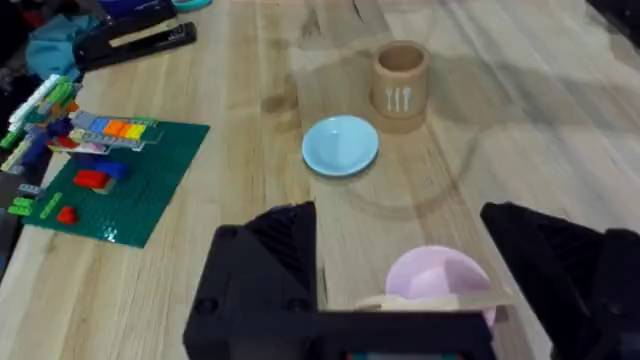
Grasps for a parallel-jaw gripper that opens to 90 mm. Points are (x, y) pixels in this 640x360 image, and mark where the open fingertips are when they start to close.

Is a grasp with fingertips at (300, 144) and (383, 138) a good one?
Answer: Yes

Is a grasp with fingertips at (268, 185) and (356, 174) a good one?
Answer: No

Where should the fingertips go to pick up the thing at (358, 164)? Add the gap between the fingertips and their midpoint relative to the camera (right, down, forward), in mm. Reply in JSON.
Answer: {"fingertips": [[298, 155], [383, 141]], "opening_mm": 90, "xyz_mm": [25, -37, 382]}

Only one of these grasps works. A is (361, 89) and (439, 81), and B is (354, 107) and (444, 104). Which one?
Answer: A

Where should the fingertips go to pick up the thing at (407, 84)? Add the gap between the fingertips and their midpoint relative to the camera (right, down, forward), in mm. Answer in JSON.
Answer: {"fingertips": [[364, 83], [438, 81]], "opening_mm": 78, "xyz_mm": [89, -108, 390]}

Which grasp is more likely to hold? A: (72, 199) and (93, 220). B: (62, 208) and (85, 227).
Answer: B

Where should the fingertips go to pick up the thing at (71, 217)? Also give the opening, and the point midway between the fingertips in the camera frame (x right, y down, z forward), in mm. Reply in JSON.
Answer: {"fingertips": [[57, 233], [88, 203]], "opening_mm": 41, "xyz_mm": [-259, 37, 385]}

